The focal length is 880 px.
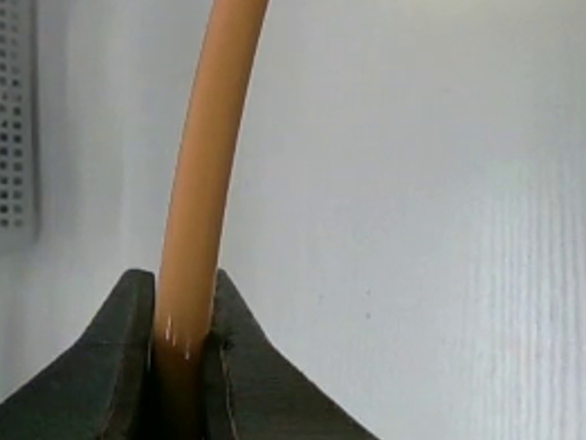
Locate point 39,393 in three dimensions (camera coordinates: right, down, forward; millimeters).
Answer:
(-26, 18, 90)

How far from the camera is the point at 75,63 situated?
61.1 centimetres

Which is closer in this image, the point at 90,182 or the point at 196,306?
the point at 196,306

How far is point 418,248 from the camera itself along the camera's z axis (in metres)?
0.395

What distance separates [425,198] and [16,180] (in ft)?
1.136

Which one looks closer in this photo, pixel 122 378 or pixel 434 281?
pixel 122 378

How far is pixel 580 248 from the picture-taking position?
0.341 m

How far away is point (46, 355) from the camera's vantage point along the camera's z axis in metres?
0.638

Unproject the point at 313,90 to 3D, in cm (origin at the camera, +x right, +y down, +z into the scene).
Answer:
(0.9, -6.5, 44.1)

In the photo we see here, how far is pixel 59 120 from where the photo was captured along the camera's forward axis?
0.626 m

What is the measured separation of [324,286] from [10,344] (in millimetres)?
348

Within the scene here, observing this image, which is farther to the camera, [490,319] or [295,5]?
[295,5]

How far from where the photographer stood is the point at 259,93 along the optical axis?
47.1 centimetres

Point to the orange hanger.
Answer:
(200, 117)

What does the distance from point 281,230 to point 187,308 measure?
1.141ft

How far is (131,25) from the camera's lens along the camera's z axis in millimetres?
561

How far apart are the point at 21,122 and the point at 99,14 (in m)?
0.106

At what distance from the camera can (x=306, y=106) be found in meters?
0.444
